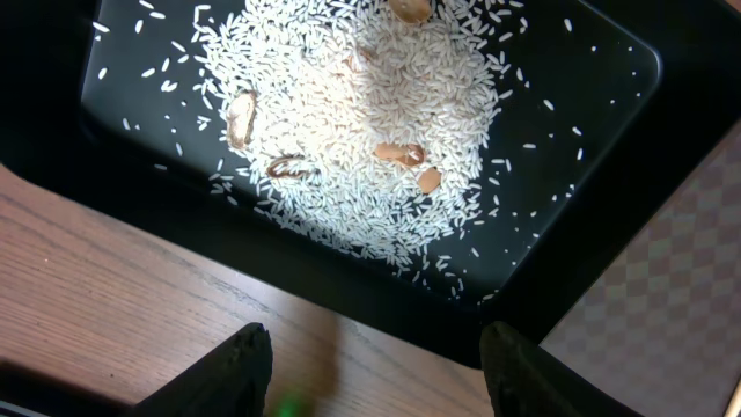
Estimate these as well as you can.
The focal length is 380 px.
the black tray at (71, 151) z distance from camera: 181 mm
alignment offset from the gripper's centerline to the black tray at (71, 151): left by 146 mm; up by 18 mm
